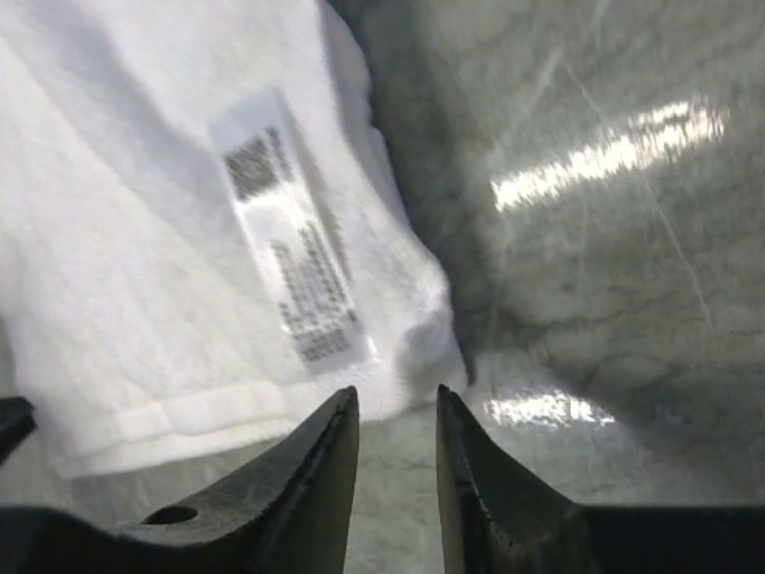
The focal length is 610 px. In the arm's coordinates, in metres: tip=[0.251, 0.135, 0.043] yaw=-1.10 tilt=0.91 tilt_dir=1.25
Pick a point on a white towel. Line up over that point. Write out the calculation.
White towel: pixel (84, 78)
Where the gripper would land: (479, 372)
Gap right in the image ≈ -0.156 m
Gap up in the image ≈ 0.088 m
Image right, in the arm's axes = (cos(yaw), sin(yaw)) = (cos(-1.10), sin(-1.10)) = (0.454, -0.891)
Image up, in the arm's axes = (-sin(yaw), cos(yaw)) = (0.891, 0.454)
Move = gap right × image right + gap up × image up = -0.156 × (0.454, -0.891) + 0.088 × (0.891, 0.454) = (0.008, 0.179) m
Goal = tip + move = (0.251, 0.135) + (0.008, 0.179) = (0.259, 0.314) m
Length of the move = √(0.008² + 0.179²) = 0.179 m
Lined up before the move (within 0.02 m)? 0.179 ≥ 0.02, so no
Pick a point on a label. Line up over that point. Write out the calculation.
Label: pixel (274, 206)
Where the gripper would land: (479, 372)
Gap right in the image ≈ -0.058 m
Gap up in the image ≈ 0.045 m
Image right, in the arm's axes = (cos(yaw), sin(yaw)) = (cos(-1.10), sin(-1.10)) = (0.454, -0.891)
Image up, in the arm's axes = (-sin(yaw), cos(yaw)) = (0.891, 0.454)
Move = gap right × image right + gap up × image up = -0.058 × (0.454, -0.891) + 0.045 × (0.891, 0.454) = (0.014, 0.072) m
Goal = tip + move = (0.251, 0.135) + (0.014, 0.072) = (0.265, 0.207) m
Length of the move = √(0.014² + 0.072²) = 0.073 m
Lined up before the move (within 0.02 m)? 0.073 ≥ 0.02, so no
